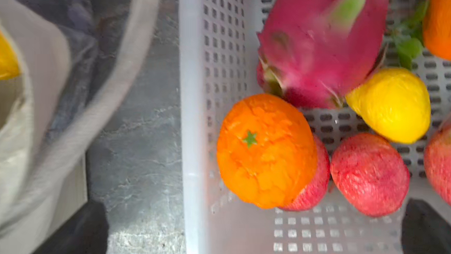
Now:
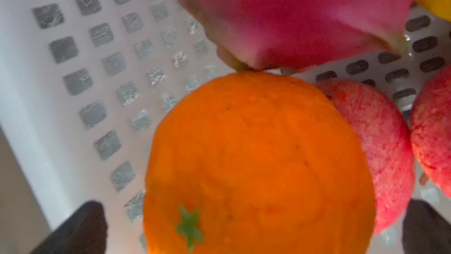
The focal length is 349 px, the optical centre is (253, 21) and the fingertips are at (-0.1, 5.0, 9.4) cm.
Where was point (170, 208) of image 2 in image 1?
[241, 133]
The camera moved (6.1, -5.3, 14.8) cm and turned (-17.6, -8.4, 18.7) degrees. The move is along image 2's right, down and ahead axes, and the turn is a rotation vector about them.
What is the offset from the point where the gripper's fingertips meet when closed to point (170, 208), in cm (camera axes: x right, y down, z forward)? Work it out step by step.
In image 1: (241, 133)
Lens distortion: small
With the camera's turn undone = (241, 133) rotated by (17.6, 8.4, -18.7) degrees = (309, 14)
Parallax in y = 14 − 208 = -194 px
Pixels from centre = 14 − 21 = -7 px
Depth = (focal length × move down − pixels from centre × move ahead) ÷ parallax = (349 × (-5.3) − (-7) × 14.8) ÷ (-194) = (-1849.7 − (-103.6)) ÷ (-194) = -1746.1 ÷ (-194) = 9.0 cm
Right of the camera ≈ -2.1 cm
Down from the camera ≈ 4.5 cm
Offset = (right, down, depth) − fingertips = (-2.1, 4.5, 9.0) − (-0.1, 5.0, 9.4) = (-2.0, -0.5, -0.4) cm
Is that point where the fingertips would close? maybe
